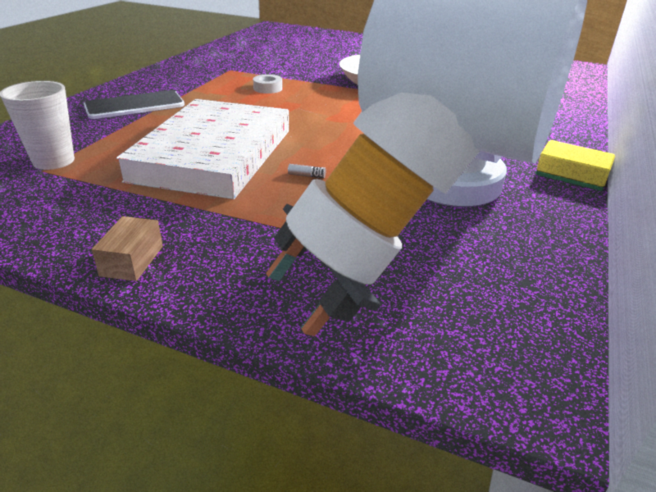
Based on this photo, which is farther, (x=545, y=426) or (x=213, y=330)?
(x=213, y=330)

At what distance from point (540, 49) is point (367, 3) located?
4.342m

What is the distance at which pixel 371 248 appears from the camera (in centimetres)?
32.5

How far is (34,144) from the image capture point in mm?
691

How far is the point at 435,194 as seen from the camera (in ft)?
2.163

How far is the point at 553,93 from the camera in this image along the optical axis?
298 millimetres

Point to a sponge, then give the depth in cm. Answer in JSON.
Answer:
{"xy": [575, 165], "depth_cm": 70.7}

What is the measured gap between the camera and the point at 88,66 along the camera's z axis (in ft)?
13.347

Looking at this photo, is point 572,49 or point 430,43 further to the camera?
point 572,49

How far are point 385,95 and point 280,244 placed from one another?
132 millimetres

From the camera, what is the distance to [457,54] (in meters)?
0.282

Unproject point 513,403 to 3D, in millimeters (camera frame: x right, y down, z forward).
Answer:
(145, 124, 414)

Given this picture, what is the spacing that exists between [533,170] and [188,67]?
0.739 meters

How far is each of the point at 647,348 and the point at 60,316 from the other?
1819 millimetres

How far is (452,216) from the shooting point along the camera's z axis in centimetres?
64.3

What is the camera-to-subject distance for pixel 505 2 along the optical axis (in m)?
0.277

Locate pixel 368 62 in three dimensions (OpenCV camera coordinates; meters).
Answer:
(0.023, -0.106, 0.306)

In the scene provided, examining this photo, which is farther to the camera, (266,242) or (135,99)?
(135,99)
